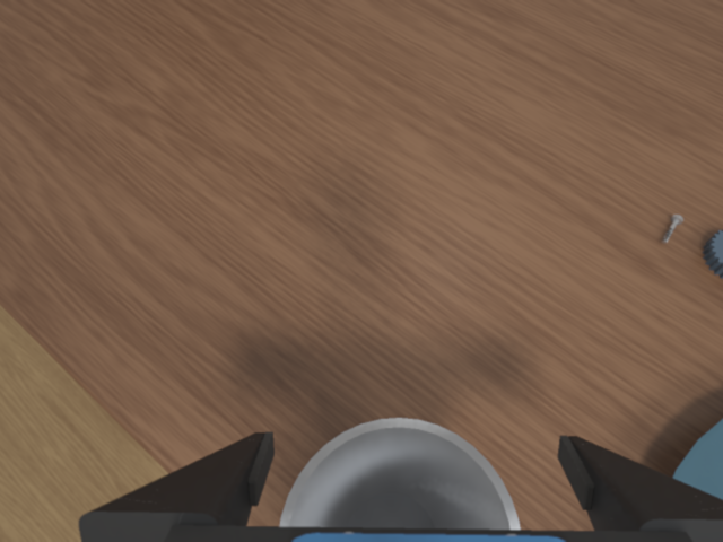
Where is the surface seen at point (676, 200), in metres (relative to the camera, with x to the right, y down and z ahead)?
(0.207, -0.046, 0.349)

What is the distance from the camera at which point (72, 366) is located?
1.014ft

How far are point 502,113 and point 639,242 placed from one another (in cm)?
13.1

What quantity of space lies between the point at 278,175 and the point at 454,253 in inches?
5.06

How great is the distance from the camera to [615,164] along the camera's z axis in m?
0.364

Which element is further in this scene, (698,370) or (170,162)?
(170,162)

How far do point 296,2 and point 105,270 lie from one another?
0.865ft

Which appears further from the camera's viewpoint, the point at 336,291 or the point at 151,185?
the point at 151,185

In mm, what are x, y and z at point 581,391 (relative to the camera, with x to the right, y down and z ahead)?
(121, 66, 295)

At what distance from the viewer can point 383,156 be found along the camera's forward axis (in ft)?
1.217

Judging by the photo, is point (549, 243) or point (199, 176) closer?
point (549, 243)

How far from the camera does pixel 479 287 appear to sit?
1.065 ft

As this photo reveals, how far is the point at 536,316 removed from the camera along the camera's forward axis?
1.034 ft

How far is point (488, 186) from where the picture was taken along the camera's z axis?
1.173 feet

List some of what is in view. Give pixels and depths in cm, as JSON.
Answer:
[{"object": "bolt", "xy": [674, 221], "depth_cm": 33.6}]

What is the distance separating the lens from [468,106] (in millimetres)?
390

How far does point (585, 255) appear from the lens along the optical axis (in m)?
0.332

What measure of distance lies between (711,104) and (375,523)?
368 millimetres
